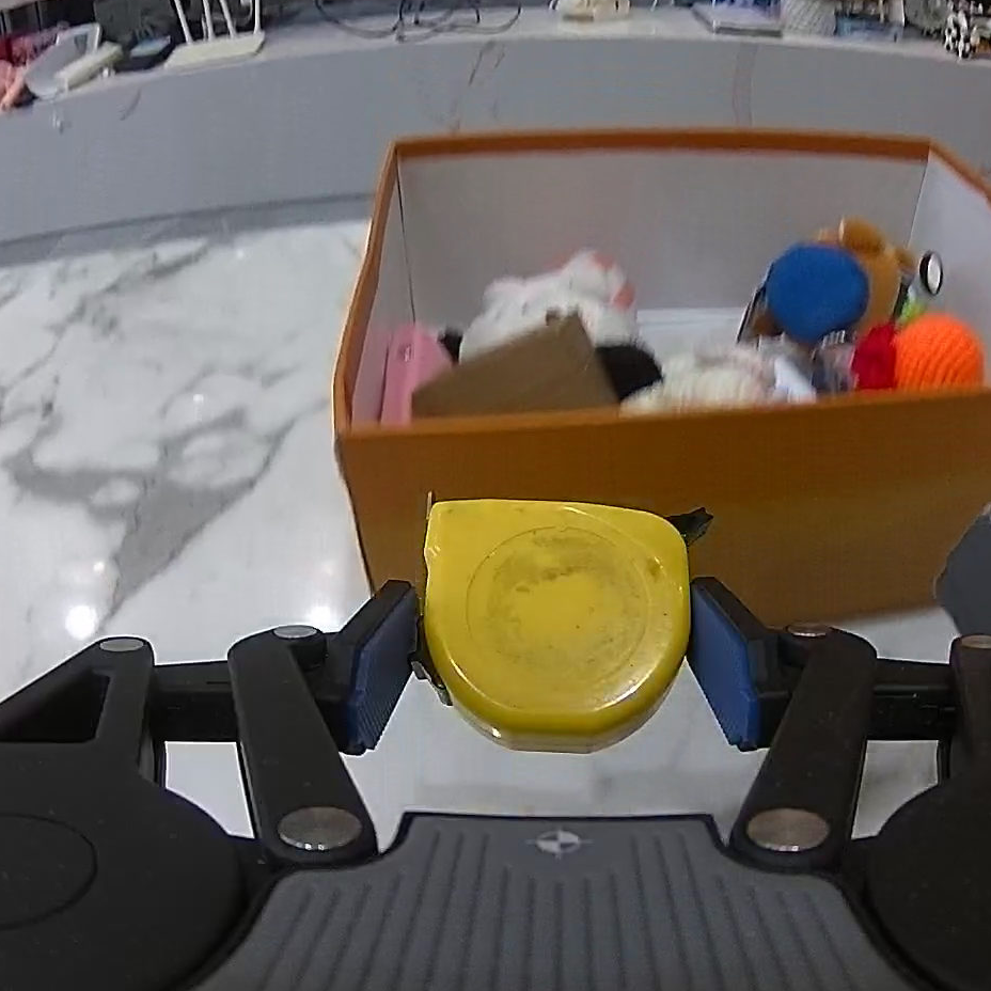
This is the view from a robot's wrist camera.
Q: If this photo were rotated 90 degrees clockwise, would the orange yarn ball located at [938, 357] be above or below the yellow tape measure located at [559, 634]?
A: Below
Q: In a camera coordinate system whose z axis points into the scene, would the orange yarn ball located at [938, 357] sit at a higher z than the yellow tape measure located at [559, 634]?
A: Yes
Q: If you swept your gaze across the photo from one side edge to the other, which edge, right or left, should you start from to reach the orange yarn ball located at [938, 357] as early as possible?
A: Right
